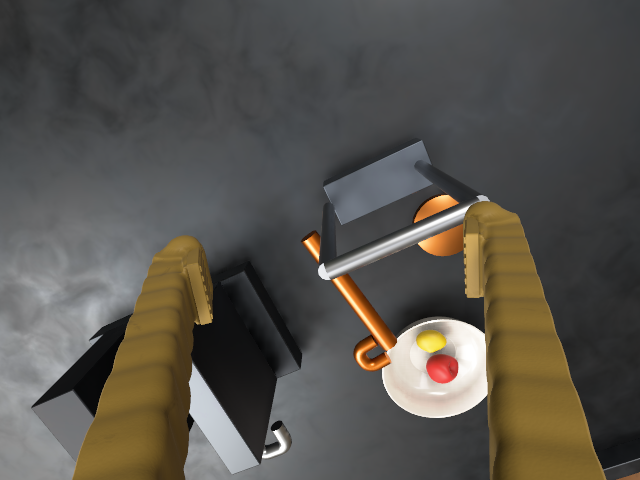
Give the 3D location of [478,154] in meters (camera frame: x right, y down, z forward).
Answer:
(0.216, -0.116, 0.560)

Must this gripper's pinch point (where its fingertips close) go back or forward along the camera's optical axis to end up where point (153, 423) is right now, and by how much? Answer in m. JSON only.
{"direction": "back", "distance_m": 0.137}

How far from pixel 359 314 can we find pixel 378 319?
0.02 meters

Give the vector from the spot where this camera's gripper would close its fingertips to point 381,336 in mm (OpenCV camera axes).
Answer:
(66, 108, 257)

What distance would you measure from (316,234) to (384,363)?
18.5 cm

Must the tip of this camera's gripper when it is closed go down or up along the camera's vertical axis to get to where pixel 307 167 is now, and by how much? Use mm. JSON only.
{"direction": "up", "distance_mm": 108}

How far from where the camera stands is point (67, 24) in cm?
52.2

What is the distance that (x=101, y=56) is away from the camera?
53.3cm

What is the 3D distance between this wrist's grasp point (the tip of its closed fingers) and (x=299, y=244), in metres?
0.38

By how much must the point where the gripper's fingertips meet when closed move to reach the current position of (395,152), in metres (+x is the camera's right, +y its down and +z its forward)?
(0.089, -0.118, 0.290)

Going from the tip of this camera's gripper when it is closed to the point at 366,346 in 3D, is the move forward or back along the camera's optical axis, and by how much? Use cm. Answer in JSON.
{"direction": "forward", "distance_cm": 26.6}

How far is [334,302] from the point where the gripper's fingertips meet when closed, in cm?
41.1

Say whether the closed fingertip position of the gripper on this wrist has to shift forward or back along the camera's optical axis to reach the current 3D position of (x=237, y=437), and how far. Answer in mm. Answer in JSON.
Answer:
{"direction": "forward", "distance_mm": 235}

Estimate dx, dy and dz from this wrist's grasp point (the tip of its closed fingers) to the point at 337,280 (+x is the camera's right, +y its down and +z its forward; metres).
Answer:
(0.012, 0.039, 0.237)

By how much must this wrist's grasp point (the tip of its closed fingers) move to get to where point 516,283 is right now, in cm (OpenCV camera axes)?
(5.8, 0.8, -9.6)

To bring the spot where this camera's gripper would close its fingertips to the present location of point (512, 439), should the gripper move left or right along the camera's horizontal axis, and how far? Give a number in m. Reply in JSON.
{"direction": "right", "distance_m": 0.030}

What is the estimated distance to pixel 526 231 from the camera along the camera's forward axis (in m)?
0.59

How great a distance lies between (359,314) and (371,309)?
15 millimetres

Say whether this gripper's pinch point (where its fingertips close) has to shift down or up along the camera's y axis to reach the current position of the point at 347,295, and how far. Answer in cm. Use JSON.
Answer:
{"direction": "down", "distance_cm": 5.7}

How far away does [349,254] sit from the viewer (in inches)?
12.96
